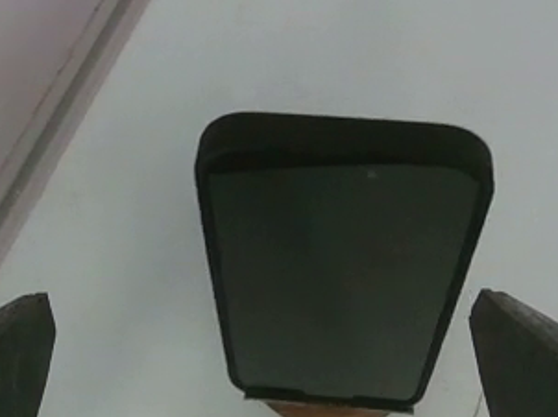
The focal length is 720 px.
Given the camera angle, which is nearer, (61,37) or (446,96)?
(446,96)

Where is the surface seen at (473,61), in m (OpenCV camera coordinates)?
(0.105, -0.079, 0.390)

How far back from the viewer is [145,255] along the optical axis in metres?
0.362

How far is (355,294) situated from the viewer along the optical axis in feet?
0.720

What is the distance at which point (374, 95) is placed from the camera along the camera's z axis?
385 mm

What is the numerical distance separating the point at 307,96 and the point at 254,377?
0.169 metres

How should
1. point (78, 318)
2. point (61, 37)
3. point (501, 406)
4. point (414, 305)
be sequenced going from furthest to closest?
point (61, 37) > point (78, 318) > point (414, 305) > point (501, 406)

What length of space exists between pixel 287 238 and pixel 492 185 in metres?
0.056

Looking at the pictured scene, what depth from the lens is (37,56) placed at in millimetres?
414

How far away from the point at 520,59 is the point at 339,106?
10.2 centimetres

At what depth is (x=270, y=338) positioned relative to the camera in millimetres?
247

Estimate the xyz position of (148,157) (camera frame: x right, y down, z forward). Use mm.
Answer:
(-68, -27, 378)

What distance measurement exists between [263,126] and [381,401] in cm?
15.0

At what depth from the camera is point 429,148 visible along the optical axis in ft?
0.563

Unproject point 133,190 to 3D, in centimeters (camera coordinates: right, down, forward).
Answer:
(-7.5, -0.9, 37.3)

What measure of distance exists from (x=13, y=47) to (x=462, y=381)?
0.291 metres

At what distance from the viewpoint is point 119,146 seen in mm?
380

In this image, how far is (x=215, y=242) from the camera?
0.666 ft

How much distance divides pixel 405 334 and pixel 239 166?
0.313 ft

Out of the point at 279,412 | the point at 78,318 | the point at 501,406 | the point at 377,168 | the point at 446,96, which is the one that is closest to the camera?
the point at 501,406

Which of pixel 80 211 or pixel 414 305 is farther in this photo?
pixel 80 211

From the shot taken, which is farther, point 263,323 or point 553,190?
point 553,190

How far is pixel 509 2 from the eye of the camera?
400 millimetres
